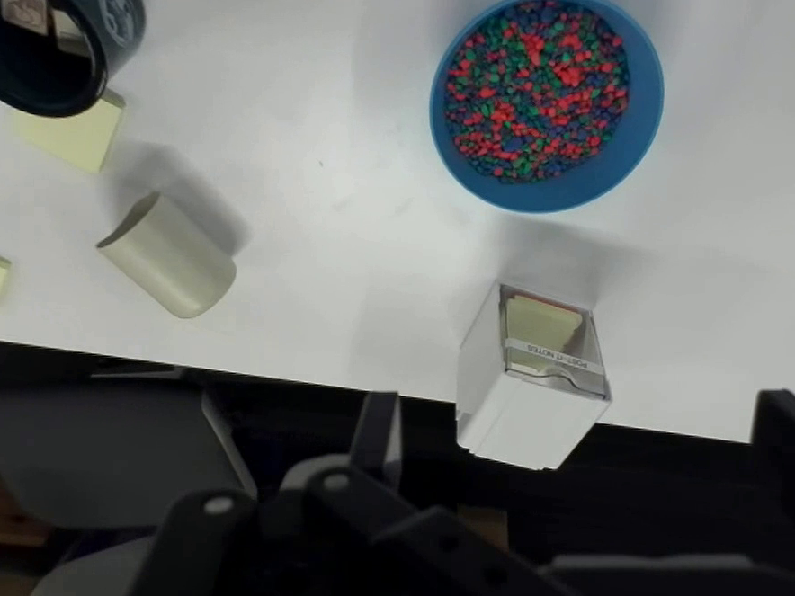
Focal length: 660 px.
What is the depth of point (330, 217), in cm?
64.1
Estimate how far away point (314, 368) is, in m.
0.784
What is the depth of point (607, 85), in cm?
53.0
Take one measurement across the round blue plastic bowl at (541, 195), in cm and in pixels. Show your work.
True size ≈ 17.8 cm
Edges: (430, 106), (662, 106)
Size in the image = 662 - 430 = 232 px
